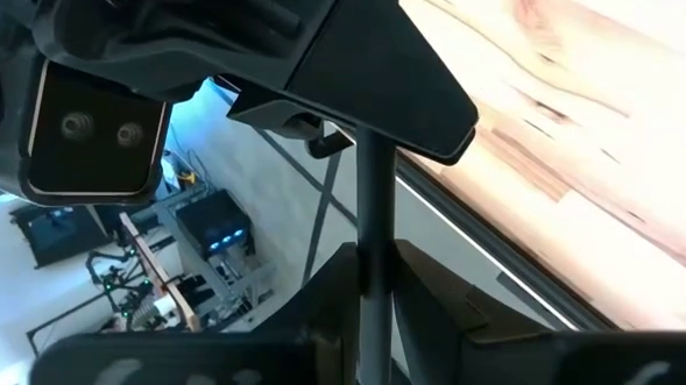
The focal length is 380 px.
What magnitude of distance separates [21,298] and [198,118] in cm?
245.8

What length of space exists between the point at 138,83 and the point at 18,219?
4.688 m

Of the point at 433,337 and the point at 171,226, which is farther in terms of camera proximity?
the point at 171,226

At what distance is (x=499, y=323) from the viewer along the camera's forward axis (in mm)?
61

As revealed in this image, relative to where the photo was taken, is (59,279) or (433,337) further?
(59,279)

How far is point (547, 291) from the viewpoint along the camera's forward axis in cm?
39.4

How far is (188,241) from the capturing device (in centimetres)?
327.8

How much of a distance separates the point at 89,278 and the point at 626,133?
448.6cm

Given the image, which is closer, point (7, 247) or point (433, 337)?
point (433, 337)

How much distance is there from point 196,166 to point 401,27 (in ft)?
13.363

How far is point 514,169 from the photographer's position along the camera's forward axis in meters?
0.377

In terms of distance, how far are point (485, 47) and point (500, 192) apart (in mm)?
149

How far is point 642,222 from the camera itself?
0.312 meters

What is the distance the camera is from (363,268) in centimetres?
10.2

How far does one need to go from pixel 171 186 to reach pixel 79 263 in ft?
3.795

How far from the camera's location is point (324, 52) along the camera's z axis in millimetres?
72

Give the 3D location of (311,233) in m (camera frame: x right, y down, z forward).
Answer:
(-0.220, 0.283, 2.629)

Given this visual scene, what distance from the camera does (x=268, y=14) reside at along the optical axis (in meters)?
0.074

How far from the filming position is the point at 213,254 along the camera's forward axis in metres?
3.340

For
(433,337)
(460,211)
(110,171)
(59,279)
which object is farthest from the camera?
(59,279)

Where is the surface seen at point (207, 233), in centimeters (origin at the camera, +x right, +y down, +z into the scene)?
(-116.4, 35.1, 323.0)

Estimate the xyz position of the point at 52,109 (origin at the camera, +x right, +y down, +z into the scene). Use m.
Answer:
(-0.079, -0.022, 0.101)

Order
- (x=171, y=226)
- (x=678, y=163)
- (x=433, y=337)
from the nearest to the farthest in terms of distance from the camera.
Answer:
(x=433, y=337)
(x=678, y=163)
(x=171, y=226)
